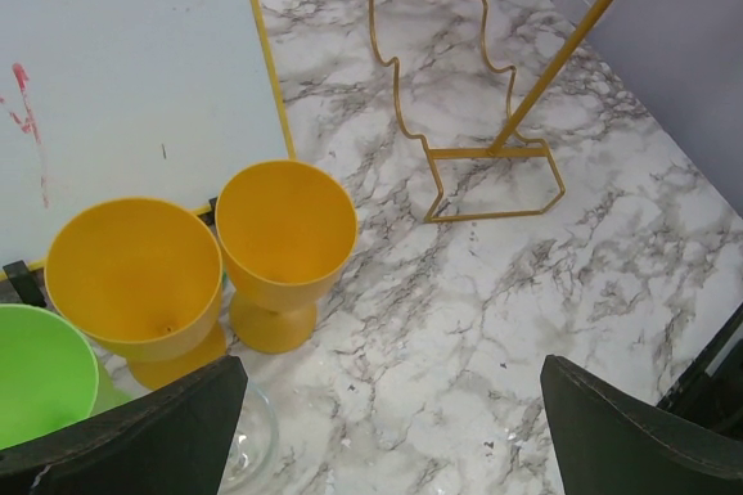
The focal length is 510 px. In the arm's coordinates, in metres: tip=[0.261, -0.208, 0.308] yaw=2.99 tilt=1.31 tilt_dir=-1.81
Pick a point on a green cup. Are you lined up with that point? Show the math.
Green cup: at (39, 368)
Spot straight below the gripper: (297, 472)
Error right in the picture ~ -0.160 m
Error up in the picture ~ 0.041 m
Picture right, in the arm's axes = (cos(yaw), sin(yaw)) = (cos(2.99), sin(2.99)) = (-0.989, 0.151)
Picture up, in the arm's axes = (-sin(yaw), cos(yaw)) = (-0.151, -0.989)
Move = error right * picture right + error up * picture up = -0.160 * (-0.989, 0.151) + 0.041 * (-0.151, -0.989) = (0.152, -0.065) m
Target = tip + move = (0.261, -0.208) + (0.152, -0.065) = (0.413, -0.273) m
Distance to move = sqrt(0.152**2 + (-0.065)**2) = 0.165 m
Lined up (within 0.02 m)? 0.165 >= 0.02, so no
